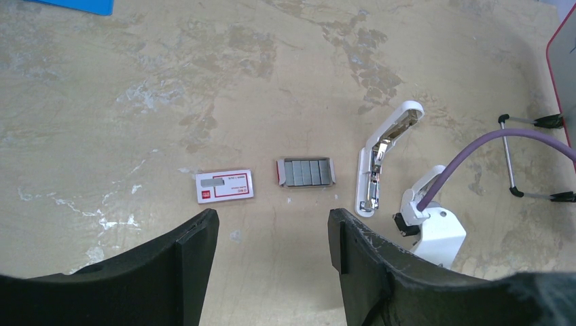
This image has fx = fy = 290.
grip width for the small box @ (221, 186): 35 millimeters.
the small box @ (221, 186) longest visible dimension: 68 millimeters.
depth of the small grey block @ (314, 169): 412 millimeters.
